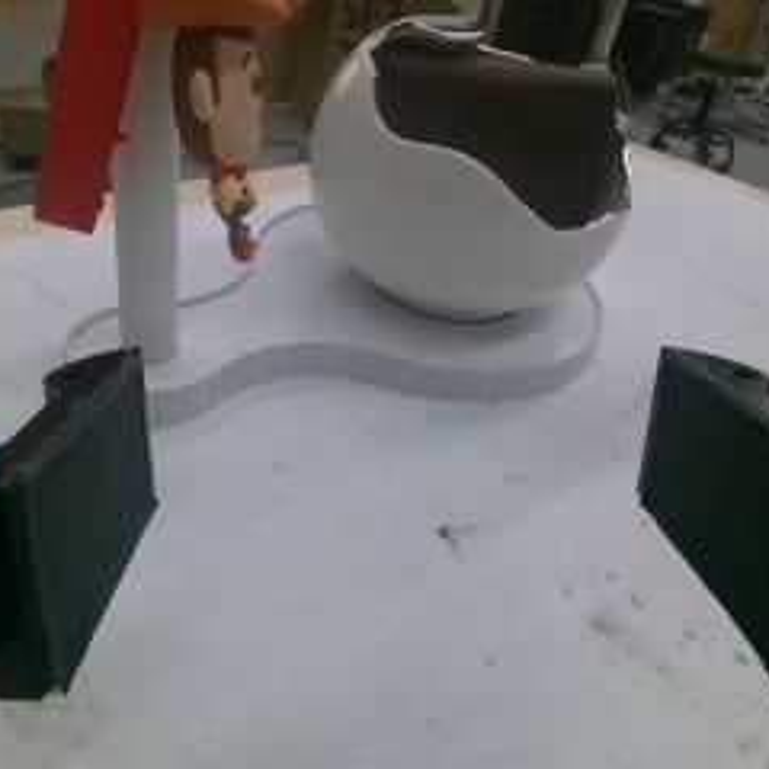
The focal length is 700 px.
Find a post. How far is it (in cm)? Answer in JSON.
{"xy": [142, 241], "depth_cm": 22.2}
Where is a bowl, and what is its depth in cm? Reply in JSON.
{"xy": [475, 165], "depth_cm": 23.4}
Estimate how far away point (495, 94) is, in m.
0.258
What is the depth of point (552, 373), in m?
0.290
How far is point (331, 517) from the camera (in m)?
0.218
